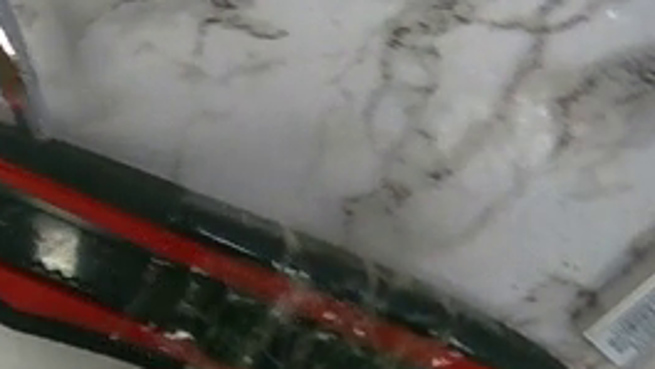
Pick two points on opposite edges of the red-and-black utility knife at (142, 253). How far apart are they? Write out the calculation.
Actual size ≈ 3.0 cm
Edges: (97, 351), (175, 185)
Size in the image = √((175 - 97)² + (351 - 185)²) = 183 px
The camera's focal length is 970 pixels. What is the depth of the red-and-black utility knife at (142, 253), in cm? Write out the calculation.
Distance from the camera = focal length × actual size / size in the image = 970 × 3.0 / 183 = 15.9 cm
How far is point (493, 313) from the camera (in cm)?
18.6
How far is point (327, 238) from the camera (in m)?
0.180
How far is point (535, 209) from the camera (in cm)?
17.8
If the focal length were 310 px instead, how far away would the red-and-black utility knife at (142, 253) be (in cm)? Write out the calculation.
Distance from the camera = focal length × actual size / size in the image = 310 × 3.0 / 183 = 5.1 cm
